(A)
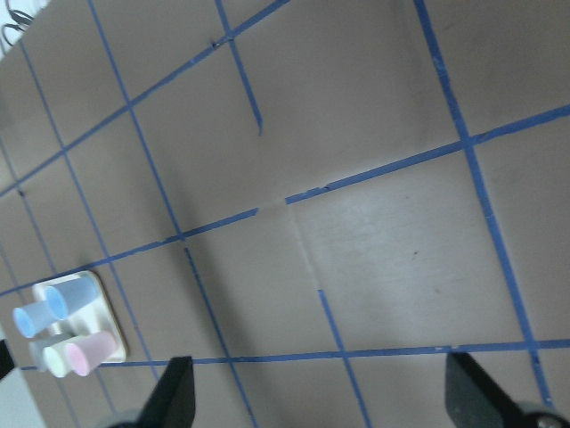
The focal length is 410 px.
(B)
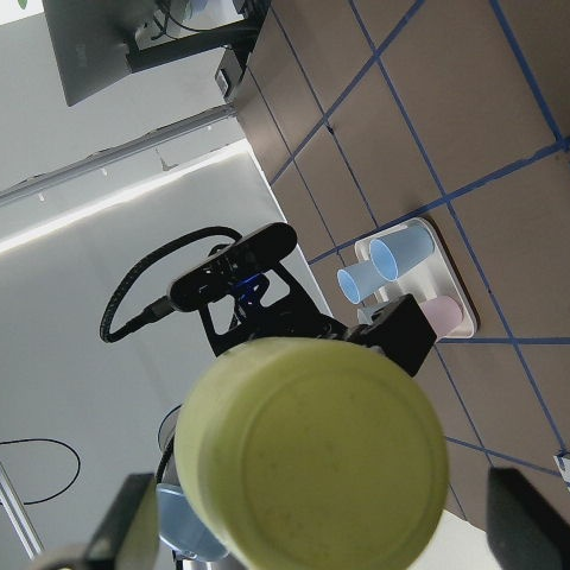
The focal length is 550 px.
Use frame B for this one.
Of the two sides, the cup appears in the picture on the right.
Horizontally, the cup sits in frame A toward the left.
